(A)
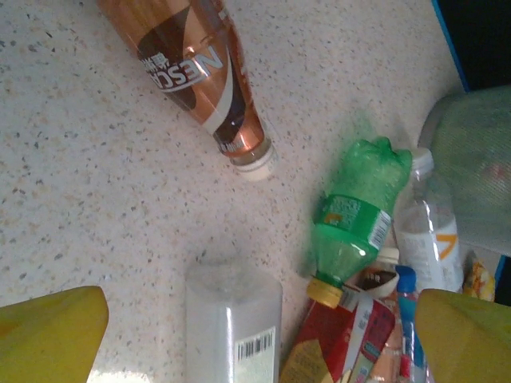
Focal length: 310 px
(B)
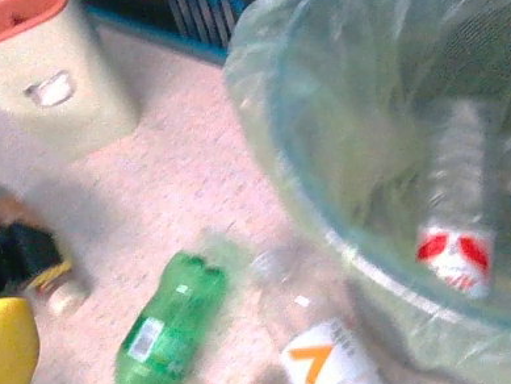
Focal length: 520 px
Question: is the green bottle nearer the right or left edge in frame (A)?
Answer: Right.

